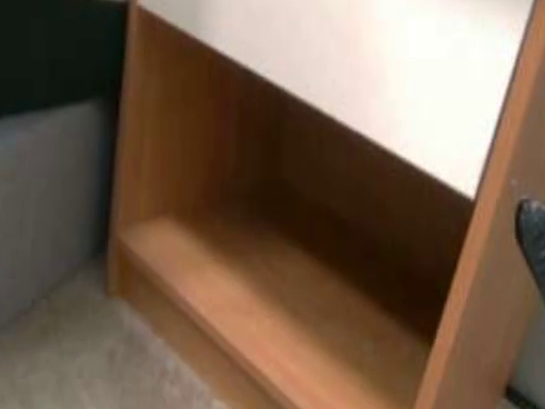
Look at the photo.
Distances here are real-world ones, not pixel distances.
As the crow flies, pixel (178,106) to pixel (144,138) is 0.051 m.
Between pixel (188,3) and pixel (178,106), the one lying at greater depth is pixel (178,106).
Measured in 3D, the distance from pixel (490,4) to pixel (308,186) is 0.516 m.
Pixel (144,138) and pixel (308,186) differ in depth, and the closer of them is pixel (144,138).
Pixel (490,4) lies at roughly 0.383 m from the camera.
Along the camera's viewing axis, pixel (109,312) is 0.713 m out.
From the viewpoint of this photo, pixel (494,71) is 0.389 m away.
